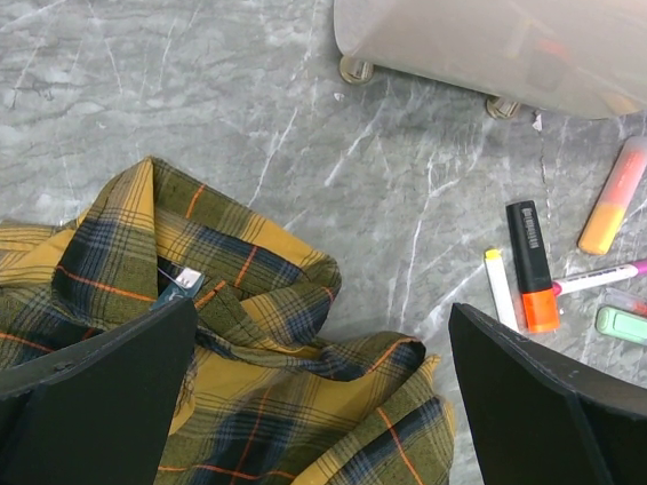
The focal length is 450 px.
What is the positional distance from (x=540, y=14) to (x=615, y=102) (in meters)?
0.098

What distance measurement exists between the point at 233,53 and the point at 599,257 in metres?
0.346

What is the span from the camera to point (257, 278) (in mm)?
276

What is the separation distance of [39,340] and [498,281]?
30.9cm

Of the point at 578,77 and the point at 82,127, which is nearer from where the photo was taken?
the point at 578,77

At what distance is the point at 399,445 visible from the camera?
27.8cm

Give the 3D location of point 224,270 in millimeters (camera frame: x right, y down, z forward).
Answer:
(-60, 17, 273)

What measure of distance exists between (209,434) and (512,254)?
0.869ft

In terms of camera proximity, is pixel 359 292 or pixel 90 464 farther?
pixel 359 292

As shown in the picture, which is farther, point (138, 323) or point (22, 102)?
point (22, 102)

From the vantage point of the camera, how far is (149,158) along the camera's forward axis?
0.279 m

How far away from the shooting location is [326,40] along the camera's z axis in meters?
0.331

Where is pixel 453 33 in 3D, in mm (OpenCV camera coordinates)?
(60, -96, 207)

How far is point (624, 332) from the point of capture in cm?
36.8

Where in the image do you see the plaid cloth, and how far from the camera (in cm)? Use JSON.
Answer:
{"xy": [295, 438], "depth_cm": 28.0}

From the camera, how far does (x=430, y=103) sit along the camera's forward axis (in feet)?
1.150

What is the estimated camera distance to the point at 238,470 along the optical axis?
272 millimetres

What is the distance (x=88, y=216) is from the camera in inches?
10.03
